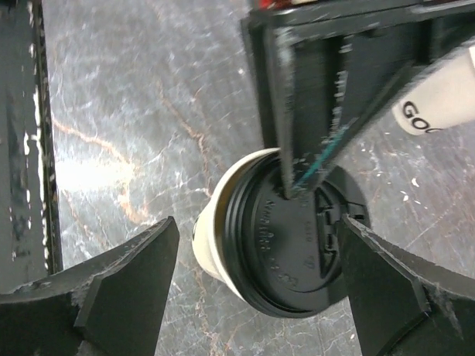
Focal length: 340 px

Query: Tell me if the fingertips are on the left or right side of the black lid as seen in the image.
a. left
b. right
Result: a
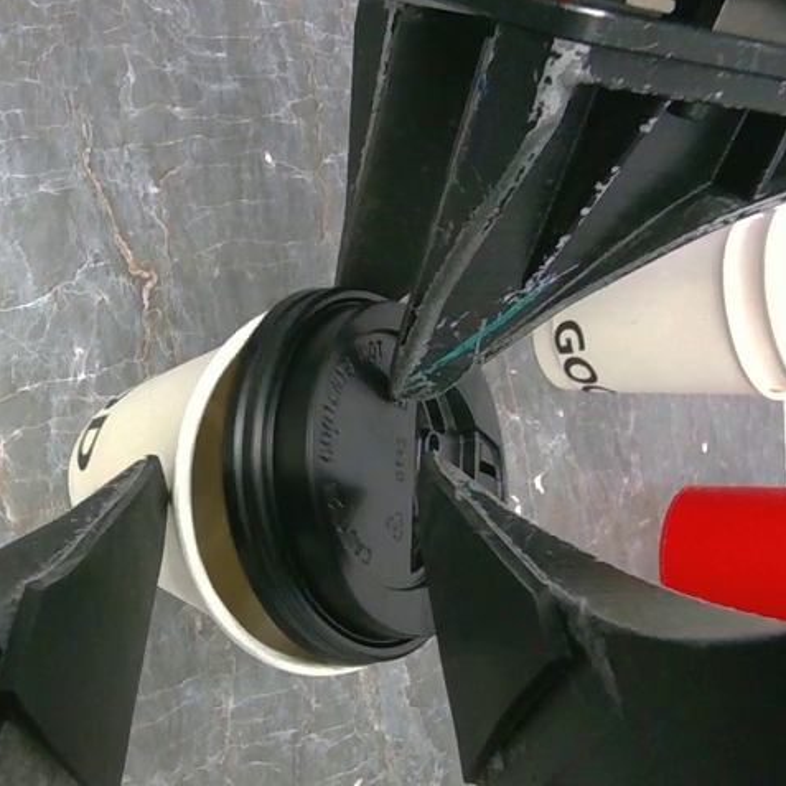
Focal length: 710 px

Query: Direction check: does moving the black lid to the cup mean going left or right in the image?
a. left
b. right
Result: b
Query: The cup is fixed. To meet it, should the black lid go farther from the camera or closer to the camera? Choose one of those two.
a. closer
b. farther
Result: b
